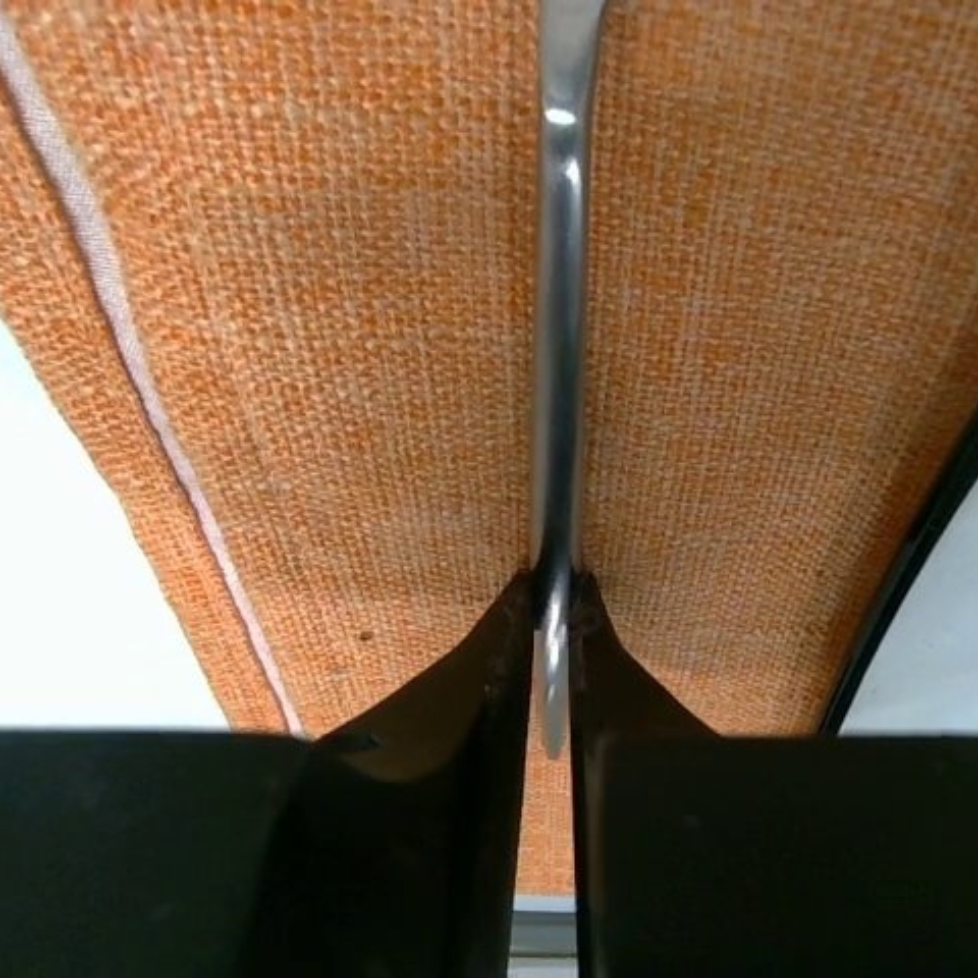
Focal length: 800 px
For alignment with the thin steel utensil, what lateral step should the arm take?
Right: 0.5 centimetres.
